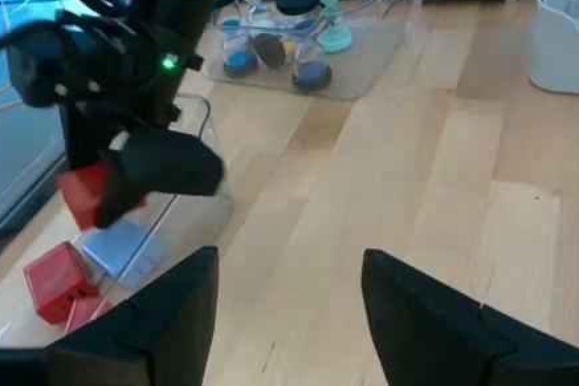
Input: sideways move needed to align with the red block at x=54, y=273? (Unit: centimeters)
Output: left 18.0 cm
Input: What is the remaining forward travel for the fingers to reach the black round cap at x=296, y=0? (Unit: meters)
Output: 0.368 m
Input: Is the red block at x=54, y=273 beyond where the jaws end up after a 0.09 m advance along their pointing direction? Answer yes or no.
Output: yes
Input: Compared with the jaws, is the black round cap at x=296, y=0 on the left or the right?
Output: right
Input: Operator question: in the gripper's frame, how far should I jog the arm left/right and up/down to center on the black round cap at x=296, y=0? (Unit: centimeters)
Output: right 3.5 cm; up 8.8 cm
